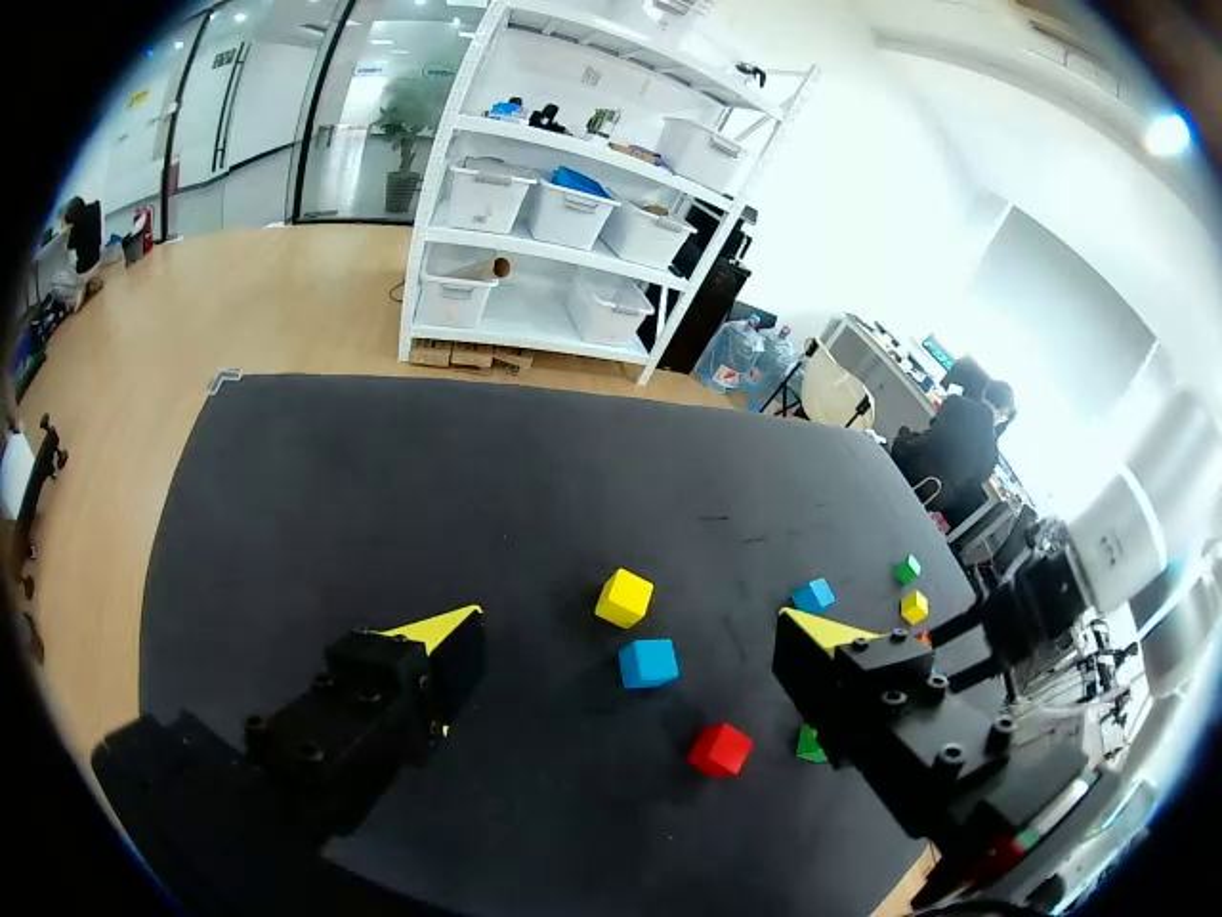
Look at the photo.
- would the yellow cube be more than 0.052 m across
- No
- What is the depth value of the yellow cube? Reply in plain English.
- Maybe 0.277 m.
